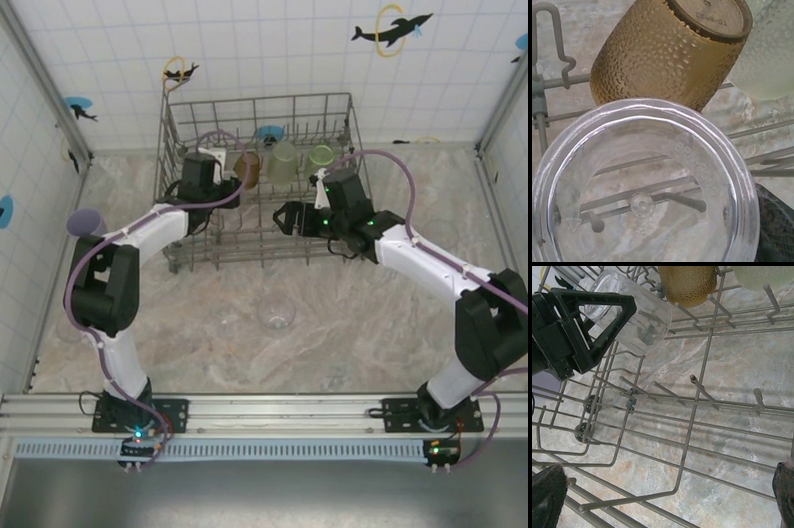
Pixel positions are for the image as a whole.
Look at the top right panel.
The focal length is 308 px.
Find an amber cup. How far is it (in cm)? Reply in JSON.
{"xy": [671, 37], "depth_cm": 13.5}
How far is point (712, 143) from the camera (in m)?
0.096
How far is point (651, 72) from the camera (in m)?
0.147
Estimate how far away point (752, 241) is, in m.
0.082
